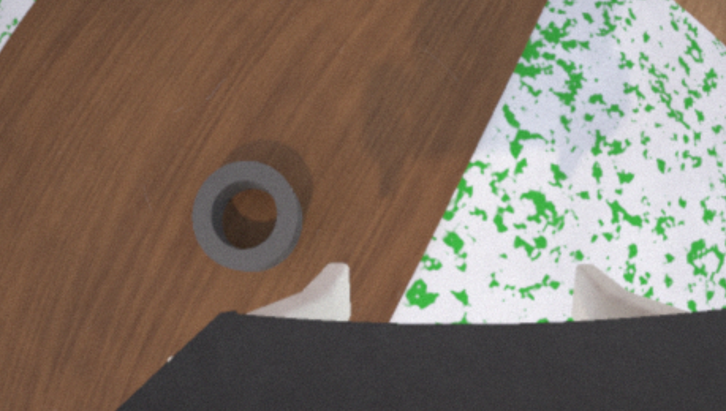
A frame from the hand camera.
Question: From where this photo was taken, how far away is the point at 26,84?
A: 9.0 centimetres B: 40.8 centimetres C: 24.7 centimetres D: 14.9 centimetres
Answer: C

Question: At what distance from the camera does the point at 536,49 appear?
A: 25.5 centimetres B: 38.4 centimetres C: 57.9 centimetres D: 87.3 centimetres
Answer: A

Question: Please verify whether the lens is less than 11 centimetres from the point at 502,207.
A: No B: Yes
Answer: A

